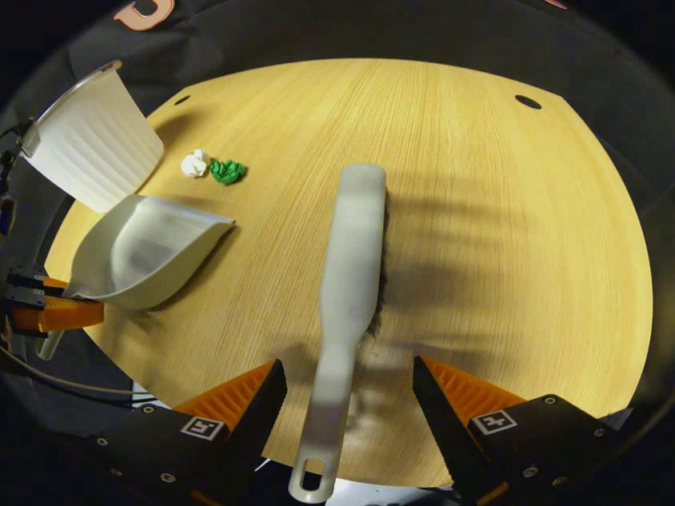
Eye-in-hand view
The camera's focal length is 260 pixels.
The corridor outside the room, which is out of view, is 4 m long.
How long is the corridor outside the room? The corridor outside the room is 4 m long.
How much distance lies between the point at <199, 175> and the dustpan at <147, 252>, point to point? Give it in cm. 13
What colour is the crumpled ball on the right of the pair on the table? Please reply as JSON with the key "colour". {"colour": "green"}
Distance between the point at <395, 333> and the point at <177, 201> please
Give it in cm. 30
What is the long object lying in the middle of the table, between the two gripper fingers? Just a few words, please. A hand brush
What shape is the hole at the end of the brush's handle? The hole is a rounded oblong.
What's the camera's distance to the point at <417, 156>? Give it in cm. 25
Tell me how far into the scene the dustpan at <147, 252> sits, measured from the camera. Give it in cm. 25
